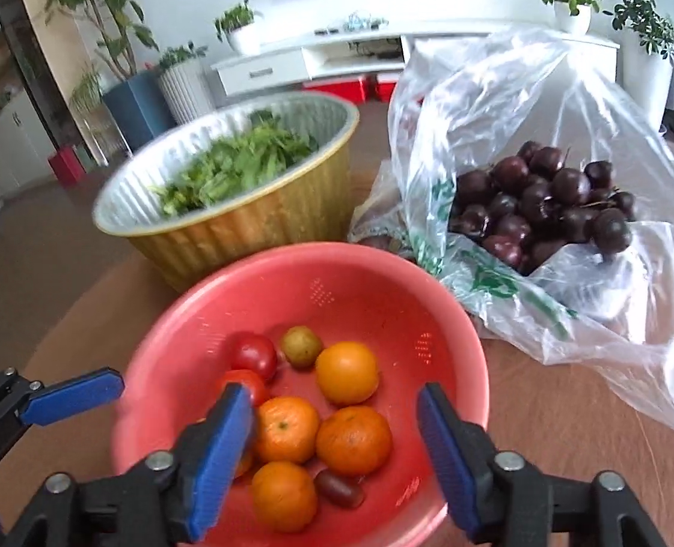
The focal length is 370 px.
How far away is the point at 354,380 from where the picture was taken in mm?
190

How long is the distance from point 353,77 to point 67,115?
90.89 inches

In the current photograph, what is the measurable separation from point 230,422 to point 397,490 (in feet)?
0.336

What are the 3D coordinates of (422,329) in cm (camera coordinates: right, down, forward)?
(4.6, 3.0, 19.2)

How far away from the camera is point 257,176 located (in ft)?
1.016

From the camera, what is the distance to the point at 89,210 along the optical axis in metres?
1.853

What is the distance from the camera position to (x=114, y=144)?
2.337m

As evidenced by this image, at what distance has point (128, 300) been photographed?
1.091 ft

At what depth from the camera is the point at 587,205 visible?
0.216 meters

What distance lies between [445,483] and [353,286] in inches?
6.03

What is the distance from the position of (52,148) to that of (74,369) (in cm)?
337.9

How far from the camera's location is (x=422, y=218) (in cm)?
22.0

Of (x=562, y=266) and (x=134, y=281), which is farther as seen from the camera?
(x=134, y=281)

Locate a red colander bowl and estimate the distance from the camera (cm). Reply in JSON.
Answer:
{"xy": [332, 277], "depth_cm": 23.0}

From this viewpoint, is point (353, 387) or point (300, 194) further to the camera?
point (300, 194)

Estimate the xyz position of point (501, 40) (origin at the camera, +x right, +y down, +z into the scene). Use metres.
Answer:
(0.114, -0.165, 0.202)

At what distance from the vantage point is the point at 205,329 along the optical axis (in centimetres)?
22.8

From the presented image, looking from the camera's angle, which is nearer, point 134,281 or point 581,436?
point 581,436
